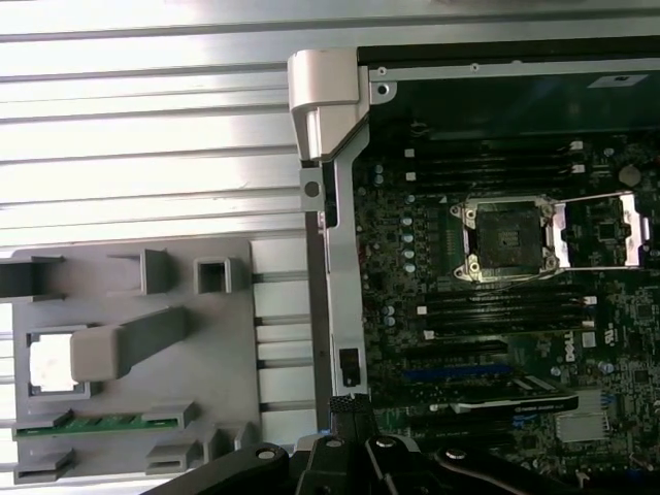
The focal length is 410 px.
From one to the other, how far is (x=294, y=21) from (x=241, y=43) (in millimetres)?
55

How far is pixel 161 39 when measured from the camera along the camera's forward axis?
15.21 inches

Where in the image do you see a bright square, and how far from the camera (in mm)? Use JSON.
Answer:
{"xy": [44, 365], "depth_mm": 353}

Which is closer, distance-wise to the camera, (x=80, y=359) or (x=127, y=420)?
(x=80, y=359)

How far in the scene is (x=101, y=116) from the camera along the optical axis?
38.3cm

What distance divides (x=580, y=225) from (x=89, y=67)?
479 millimetres

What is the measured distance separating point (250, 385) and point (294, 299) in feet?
0.29

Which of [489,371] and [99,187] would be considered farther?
[99,187]

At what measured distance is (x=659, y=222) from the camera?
1.213 ft

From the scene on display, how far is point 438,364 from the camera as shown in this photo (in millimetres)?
359

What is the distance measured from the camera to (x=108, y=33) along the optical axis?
1.266 ft

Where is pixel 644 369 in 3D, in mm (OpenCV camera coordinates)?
(285, 106, 364)

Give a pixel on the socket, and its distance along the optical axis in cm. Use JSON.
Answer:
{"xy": [502, 240], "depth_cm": 36.3}

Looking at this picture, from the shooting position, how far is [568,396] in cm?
29.3

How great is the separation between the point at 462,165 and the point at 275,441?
303mm

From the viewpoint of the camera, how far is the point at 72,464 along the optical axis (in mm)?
363

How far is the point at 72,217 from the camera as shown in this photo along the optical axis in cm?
37.9

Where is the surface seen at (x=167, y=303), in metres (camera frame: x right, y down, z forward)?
(-0.147, 0.048, 0.373)
